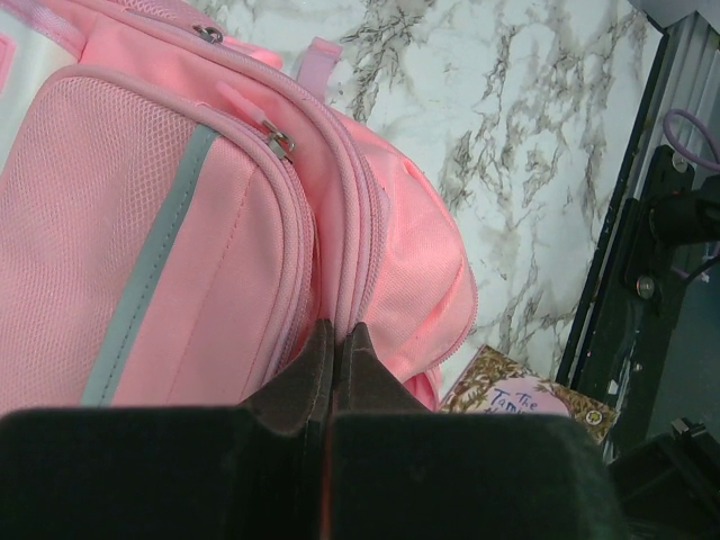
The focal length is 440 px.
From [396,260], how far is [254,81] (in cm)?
8.3

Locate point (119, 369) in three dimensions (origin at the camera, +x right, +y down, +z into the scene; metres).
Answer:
(-0.090, 0.035, 0.162)

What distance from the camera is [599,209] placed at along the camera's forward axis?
1.703 feet

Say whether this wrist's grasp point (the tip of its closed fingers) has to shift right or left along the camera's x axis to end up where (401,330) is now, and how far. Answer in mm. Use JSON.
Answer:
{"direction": "right", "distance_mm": 21}

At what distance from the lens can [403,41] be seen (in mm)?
428

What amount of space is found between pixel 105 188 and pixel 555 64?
0.515m

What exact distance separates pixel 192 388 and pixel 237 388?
0.019 meters

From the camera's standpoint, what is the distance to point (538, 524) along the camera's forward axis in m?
0.029

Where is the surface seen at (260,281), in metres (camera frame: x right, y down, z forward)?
(-0.034, 0.002, 0.147)

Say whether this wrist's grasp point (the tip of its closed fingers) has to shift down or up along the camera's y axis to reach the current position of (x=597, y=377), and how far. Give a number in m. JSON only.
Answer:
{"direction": "down", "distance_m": 0.099}

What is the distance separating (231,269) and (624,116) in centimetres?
57.8

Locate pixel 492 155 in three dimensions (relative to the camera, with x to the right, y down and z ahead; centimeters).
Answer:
(13.6, -12.6, 46.2)

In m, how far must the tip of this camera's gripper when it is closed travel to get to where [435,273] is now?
0.041

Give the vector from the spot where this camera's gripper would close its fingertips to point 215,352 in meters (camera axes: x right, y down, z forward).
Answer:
(-0.045, 0.008, 0.004)

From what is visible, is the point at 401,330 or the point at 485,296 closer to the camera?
the point at 401,330

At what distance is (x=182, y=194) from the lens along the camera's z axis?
152 millimetres

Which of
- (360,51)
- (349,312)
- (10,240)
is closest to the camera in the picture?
(349,312)

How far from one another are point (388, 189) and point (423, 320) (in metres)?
0.052

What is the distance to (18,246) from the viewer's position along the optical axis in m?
0.161

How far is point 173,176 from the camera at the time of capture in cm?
15.2

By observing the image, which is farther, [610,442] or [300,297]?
[610,442]

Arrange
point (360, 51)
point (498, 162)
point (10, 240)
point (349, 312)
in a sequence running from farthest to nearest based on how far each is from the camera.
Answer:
point (498, 162), point (360, 51), point (10, 240), point (349, 312)

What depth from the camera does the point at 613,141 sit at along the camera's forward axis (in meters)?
0.535

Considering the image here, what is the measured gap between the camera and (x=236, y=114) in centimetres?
16.0

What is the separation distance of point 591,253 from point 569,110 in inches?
6.63

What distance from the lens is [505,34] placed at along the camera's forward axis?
47.9 cm
